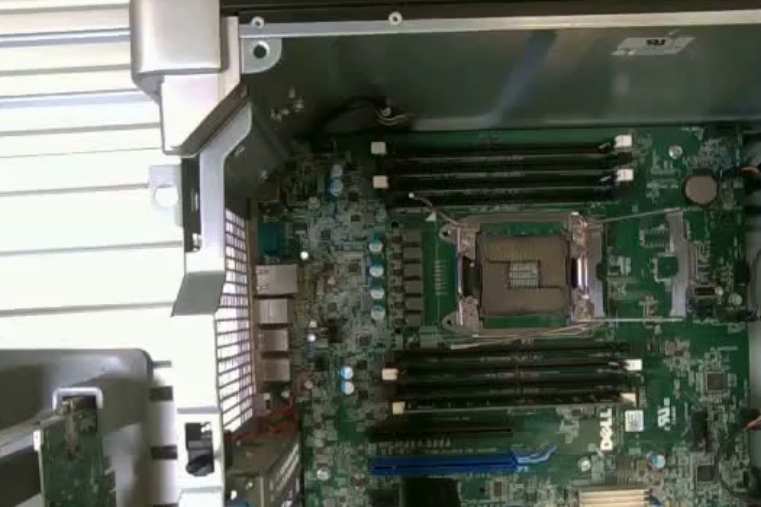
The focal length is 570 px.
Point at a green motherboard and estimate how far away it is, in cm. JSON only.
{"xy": [522, 297], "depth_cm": 35.4}
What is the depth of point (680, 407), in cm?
35.7
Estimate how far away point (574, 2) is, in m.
0.208
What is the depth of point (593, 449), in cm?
35.8
